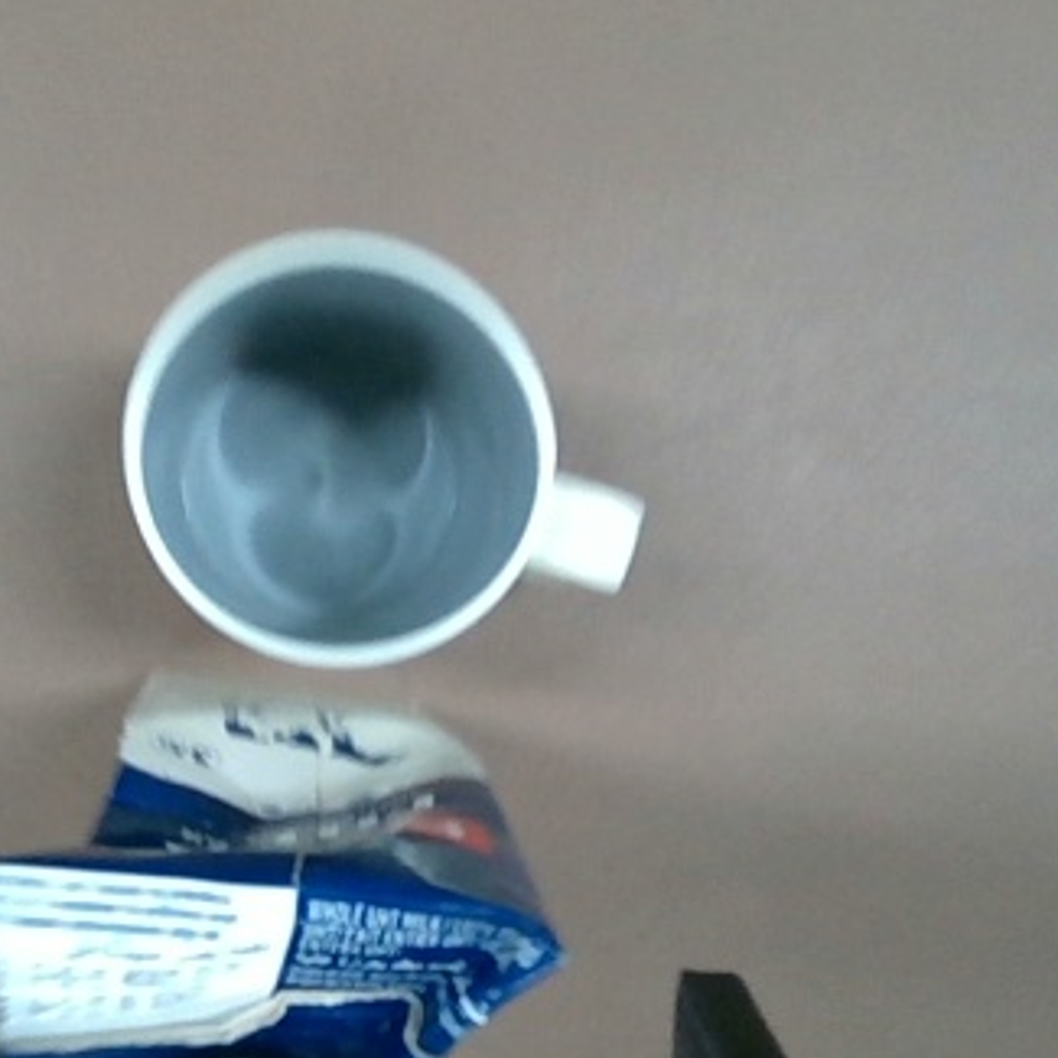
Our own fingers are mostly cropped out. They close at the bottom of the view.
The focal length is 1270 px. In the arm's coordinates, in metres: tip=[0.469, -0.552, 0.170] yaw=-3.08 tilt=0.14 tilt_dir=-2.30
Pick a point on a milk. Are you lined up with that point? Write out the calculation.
Milk: at (262, 1033)
Going straight down, the gripper lands at: (305, 1049)
Gap right in the image ≈ -0.005 m
Gap up in the image ≈ 0.001 m
Image right, in the arm's axes = (cos(yaw), sin(yaw)) = (cos(-3.08), sin(-3.08)) = (-0.998, -0.062)
Image up, in the arm's axes = (-sin(yaw), cos(yaw)) = (0.062, -0.998)
Move = gap right × image right + gap up × image up = -0.005 × (-0.998, -0.062) + 0.001 × (0.062, -0.998) = (0.005, -0.001) m
Target = tip + move = (0.469, -0.552) + (0.005, -0.001) = (0.474, -0.553) m
Distance to move = √(0.005² + (-0.001)²) = 0.005 m
Lined up (within 0.02 m)? 0.005 < 0.02, so yes
